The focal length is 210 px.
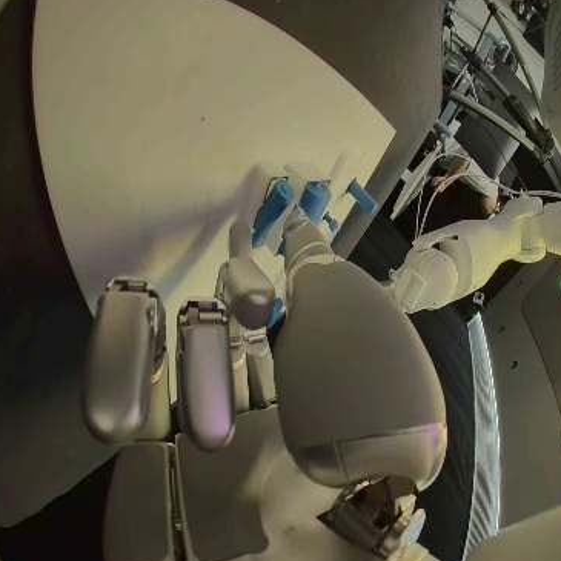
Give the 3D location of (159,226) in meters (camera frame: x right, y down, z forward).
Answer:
(-0.064, -0.023, 0.097)

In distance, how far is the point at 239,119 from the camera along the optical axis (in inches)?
3.65

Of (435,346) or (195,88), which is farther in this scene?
(435,346)

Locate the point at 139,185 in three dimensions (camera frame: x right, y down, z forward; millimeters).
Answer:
(-62, -34, 75)

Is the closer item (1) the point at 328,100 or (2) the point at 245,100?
(2) the point at 245,100

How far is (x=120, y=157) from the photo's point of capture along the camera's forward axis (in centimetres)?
6.1

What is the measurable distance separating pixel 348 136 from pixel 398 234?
94.90 inches

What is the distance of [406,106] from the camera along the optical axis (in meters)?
0.248

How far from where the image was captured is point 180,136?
0.077 m

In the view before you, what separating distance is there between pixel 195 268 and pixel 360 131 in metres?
0.198

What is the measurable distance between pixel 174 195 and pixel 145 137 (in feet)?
0.102

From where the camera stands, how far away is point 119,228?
0.257ft

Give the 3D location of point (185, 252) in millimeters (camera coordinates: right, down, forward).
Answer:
(-61, -14, 126)

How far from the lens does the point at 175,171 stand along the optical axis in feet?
0.282

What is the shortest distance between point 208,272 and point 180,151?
9.1 centimetres

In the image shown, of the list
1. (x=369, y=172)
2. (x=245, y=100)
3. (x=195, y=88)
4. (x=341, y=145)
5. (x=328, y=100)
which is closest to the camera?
(x=195, y=88)

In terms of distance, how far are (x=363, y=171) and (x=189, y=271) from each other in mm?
262

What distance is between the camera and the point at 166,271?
122 millimetres

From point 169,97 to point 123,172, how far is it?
30 mm

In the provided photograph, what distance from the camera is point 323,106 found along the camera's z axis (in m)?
0.130

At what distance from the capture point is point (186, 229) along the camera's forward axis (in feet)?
0.377

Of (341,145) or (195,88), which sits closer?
(195,88)

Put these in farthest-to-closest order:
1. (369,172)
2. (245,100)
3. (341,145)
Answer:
(369,172), (341,145), (245,100)
